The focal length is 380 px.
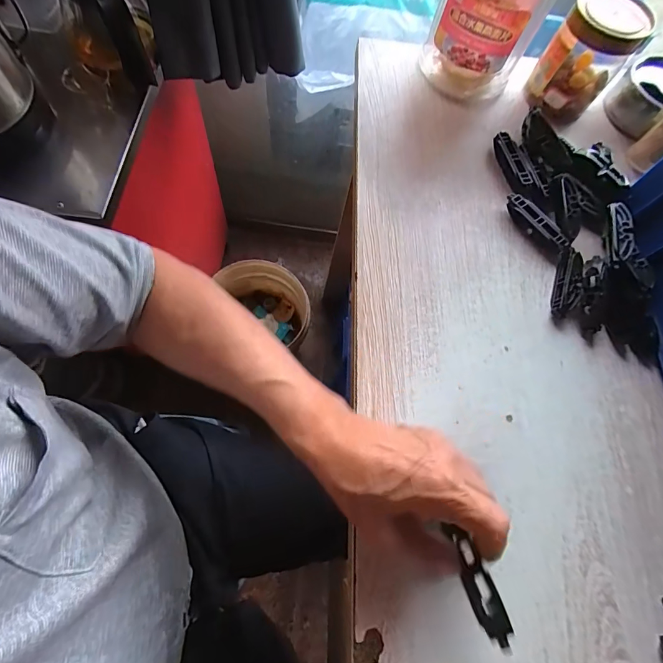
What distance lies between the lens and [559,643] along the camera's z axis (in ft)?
0.99

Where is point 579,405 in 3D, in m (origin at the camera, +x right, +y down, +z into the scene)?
(0.225, 0.066, 0.362)

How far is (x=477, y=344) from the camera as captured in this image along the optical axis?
37.2 cm

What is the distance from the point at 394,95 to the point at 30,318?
1.526 feet

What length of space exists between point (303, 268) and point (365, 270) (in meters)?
0.87

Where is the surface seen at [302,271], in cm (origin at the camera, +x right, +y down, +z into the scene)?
(-9.5, -19.9, 122.9)

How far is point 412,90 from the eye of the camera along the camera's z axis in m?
0.48

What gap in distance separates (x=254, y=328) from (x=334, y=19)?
0.95 meters

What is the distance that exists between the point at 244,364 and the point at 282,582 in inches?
34.19

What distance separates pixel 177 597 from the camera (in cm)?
34.6

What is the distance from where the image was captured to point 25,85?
410 millimetres

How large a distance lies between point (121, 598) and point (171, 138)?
64.0 centimetres

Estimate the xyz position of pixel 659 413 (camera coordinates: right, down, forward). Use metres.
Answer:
(0.300, 0.074, 0.367)

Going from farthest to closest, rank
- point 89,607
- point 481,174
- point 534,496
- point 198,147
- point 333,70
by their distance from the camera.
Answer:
point 333,70, point 198,147, point 481,174, point 534,496, point 89,607

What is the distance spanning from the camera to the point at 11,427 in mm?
223

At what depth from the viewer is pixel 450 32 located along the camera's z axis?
0.43m

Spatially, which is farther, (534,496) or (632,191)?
(632,191)

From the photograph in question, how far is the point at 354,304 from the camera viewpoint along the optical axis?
37.8 centimetres

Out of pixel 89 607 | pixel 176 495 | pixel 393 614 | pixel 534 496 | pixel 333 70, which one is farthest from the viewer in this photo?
pixel 333 70

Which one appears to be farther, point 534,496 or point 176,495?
point 176,495

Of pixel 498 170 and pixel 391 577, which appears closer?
pixel 391 577

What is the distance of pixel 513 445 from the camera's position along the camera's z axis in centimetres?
34.6

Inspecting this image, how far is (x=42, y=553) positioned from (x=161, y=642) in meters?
0.14
